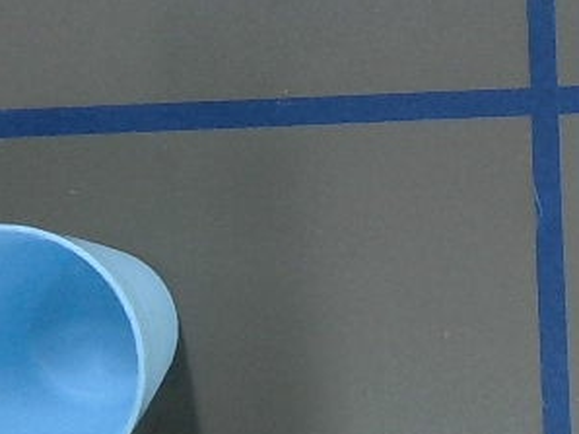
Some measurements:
How far apart, point to point, are point <234, 314> and point <2, 425>?
(a) 130 mm
(b) 82 mm
b
Where along the depth axis is point <51, 269>, counting from the camera?
(a) 201 mm
(b) 329 mm
(c) 539 mm
b
At what distance from the camera does point <442, 102> appear?
(a) 177 mm
(b) 318 mm
b
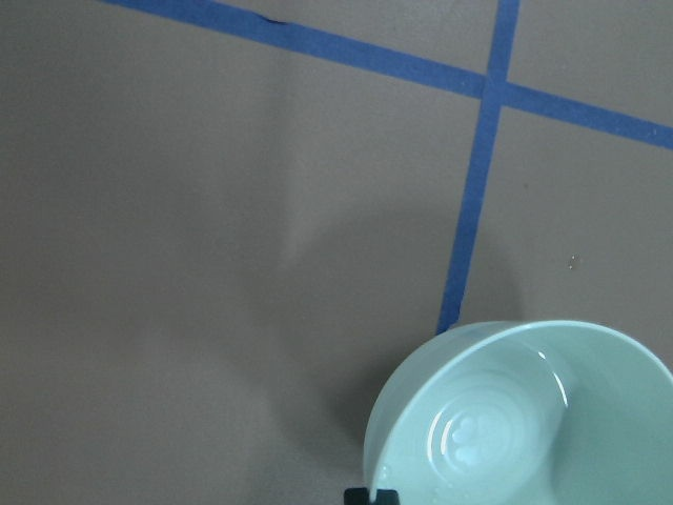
How far apart, point to point, are point <89, 235> and point <552, 88>?
(a) 113 mm
(b) 195 mm
b
Where along the depth axis is point <419, 421>, counting from the camera?
(a) 78 mm
(b) 126 mm
(c) 202 mm
(d) 49 mm
c
At what distance from the camera does point <376, 58> appear?
(a) 917 mm
(b) 417 mm
(c) 190 mm
c
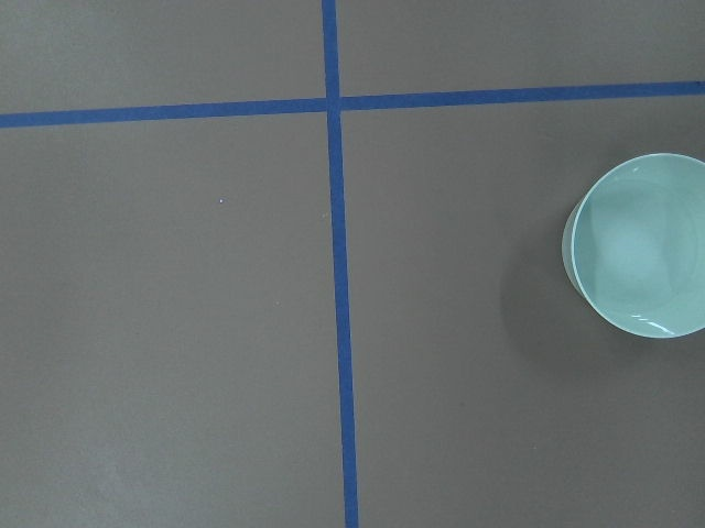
How far apart, point to point, are point <54, 466> and point <121, 121>?
(a) 267 mm
(b) 447 mm
a
Where along the depth axis is point <514, 487>, counting from the camera?
(a) 384 mm
(b) 221 mm
a
At what distance from the camera does point <54, 466> appear?
(a) 388 mm
(b) 682 mm
(c) 1199 mm
(d) 221 mm
a
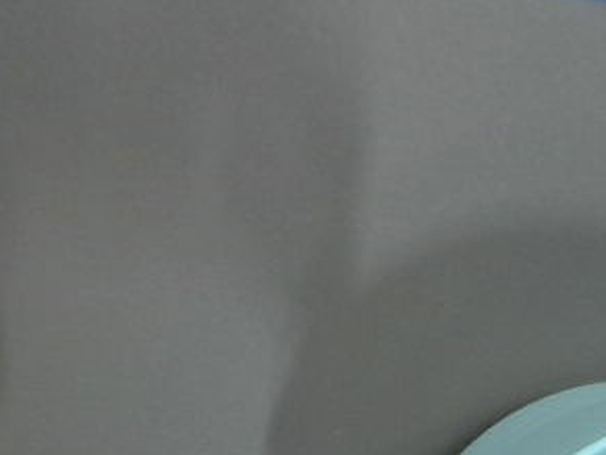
How far apart, point to point, are point <345, 163> and point <387, 140> (millimeters)?
10 mm
Where along the depth axis is point <42, 17>, counting from the camera?
(a) 307 mm
(b) 186 mm
b
At what distance from the camera does point <345, 163> appear?
(a) 372 mm
(b) 200 mm
(c) 690 mm
b
